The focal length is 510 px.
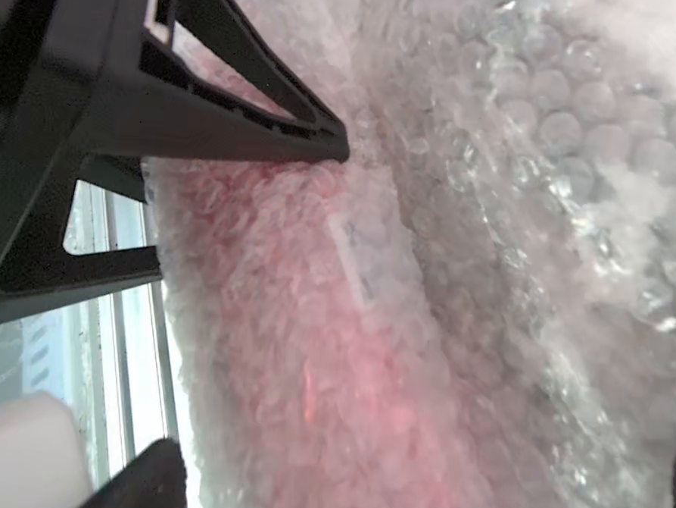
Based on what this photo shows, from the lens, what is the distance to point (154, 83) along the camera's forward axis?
104 mm

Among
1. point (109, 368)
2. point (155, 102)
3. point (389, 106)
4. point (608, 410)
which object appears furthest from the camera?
point (109, 368)

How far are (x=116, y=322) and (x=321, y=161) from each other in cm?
16.8

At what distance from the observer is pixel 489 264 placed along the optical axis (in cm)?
15.3

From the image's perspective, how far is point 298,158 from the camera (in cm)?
14.7

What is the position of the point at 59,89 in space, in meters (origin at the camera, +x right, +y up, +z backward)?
(-0.049, 0.028, -0.098)

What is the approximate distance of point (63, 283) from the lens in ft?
0.535

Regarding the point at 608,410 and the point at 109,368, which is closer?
the point at 608,410

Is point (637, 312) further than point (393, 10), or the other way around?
point (393, 10)

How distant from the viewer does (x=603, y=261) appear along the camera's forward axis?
131 mm

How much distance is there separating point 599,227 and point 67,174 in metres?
0.131

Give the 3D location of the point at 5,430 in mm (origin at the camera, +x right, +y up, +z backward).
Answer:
(-48, -23, -90)

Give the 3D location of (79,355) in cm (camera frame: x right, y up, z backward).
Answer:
(-12.8, -4.5, -29.6)

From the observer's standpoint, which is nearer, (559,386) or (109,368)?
(559,386)

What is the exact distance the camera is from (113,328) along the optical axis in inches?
11.09

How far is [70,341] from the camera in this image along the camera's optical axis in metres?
0.303

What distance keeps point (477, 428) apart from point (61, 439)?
10.4 cm

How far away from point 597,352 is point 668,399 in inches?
0.75

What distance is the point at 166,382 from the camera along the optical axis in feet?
0.821

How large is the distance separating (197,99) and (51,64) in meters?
0.027

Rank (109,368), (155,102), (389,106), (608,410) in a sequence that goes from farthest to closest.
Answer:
1. (109,368)
2. (389,106)
3. (608,410)
4. (155,102)

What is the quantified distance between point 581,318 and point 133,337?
212mm

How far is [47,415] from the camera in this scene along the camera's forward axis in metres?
0.094
